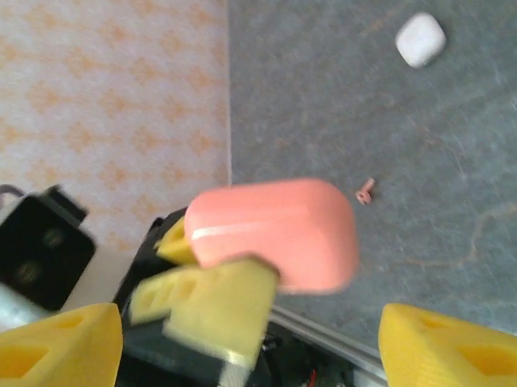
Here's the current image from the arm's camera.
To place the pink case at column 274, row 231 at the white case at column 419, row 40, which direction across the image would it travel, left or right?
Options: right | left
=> right
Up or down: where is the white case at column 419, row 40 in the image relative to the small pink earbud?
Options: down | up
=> up
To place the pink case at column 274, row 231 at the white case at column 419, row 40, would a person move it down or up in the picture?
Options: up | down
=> up
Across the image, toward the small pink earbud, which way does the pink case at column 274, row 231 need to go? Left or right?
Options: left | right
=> right
